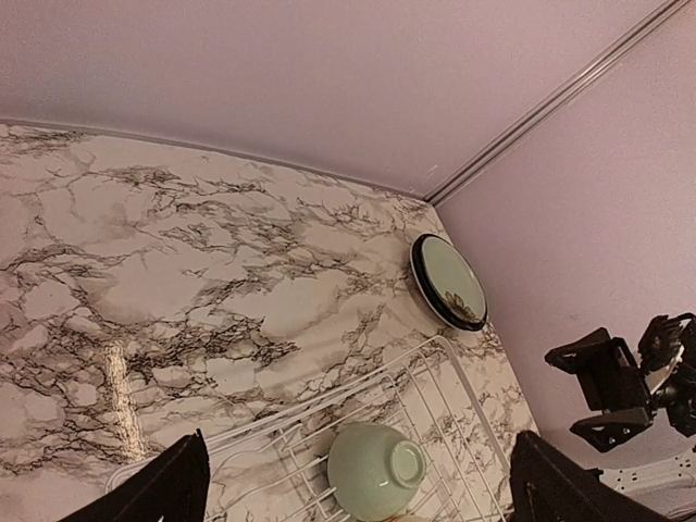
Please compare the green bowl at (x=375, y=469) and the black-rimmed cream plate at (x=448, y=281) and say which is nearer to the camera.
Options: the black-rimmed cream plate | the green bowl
the green bowl
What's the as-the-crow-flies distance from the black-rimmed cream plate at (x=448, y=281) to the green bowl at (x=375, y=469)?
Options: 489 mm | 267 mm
489 mm
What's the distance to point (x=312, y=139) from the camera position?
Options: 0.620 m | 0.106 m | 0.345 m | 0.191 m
0.620 m
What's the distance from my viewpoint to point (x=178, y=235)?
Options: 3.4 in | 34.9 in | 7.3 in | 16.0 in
16.0 in
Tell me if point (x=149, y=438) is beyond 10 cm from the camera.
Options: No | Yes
Yes
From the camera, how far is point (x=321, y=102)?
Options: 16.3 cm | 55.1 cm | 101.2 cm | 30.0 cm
55.1 cm
